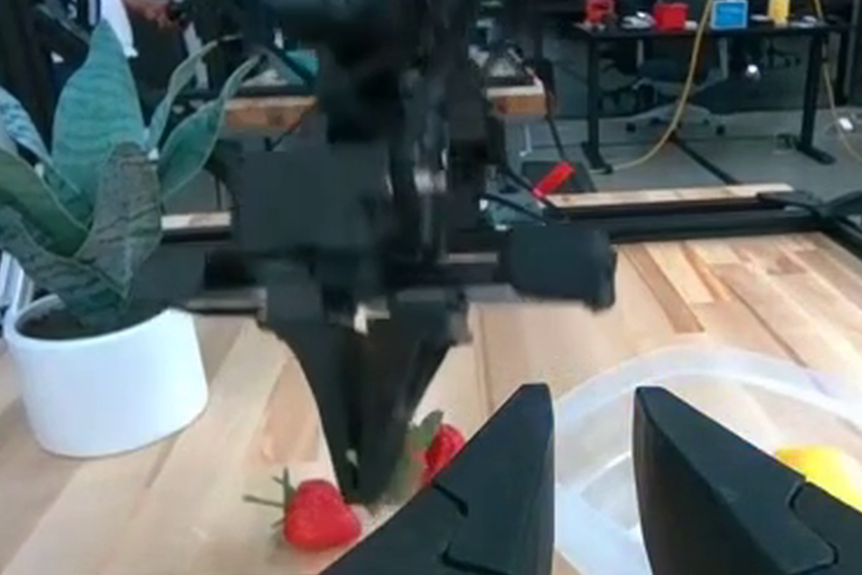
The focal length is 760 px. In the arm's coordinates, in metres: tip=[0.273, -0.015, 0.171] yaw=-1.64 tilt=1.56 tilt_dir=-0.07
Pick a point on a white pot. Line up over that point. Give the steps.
White pot: at (110, 385)
Going straight down, the gripper lands: below the image
Error right in the image ≈ -0.255 m
Error up in the image ≈ 0.276 m
Image right, in the arm's axes = (cos(yaw), sin(yaw)) = (cos(-1.64), sin(-1.64)) = (-0.069, -0.998)
Image up, in the arm's axes = (-sin(yaw), cos(yaw)) = (0.998, -0.069)
Move = error right × image right + error up × image up = -0.255 × (-0.069, -0.998) + 0.276 × (0.998, -0.069) = (0.293, 0.235) m
New position = tip + move = (0.273, -0.015) + (0.293, 0.235) = (0.566, 0.220) m
Distance to move = √(0.293² + 0.235²) = 0.376 m
Already lined up (within 0.02 m)? 0.376 ≥ 0.02, so no
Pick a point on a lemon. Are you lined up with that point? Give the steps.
Lemon: at (839, 464)
Going straight down, the gripper lands: below the image
Error right in the image ≈ 0.117 m
Error up in the image ≈ 0.187 m
Image right, in the arm's axes = (cos(yaw), sin(yaw)) = (cos(-1.64), sin(-1.64)) = (-0.069, -0.998)
Image up, in the arm's axes = (-sin(yaw), cos(yaw)) = (0.998, -0.069)
Move = error right × image right + error up × image up = 0.117 × (-0.069, -0.998) + 0.187 × (0.998, -0.069) = (0.179, -0.130) m
New position = tip + move = (0.273, -0.015) + (0.179, -0.130) = (0.452, -0.145) m
Distance to move = √(0.179² + (-0.130)²) = 0.221 m
Lined up (within 0.02 m)? 0.221 ≥ 0.02, so no
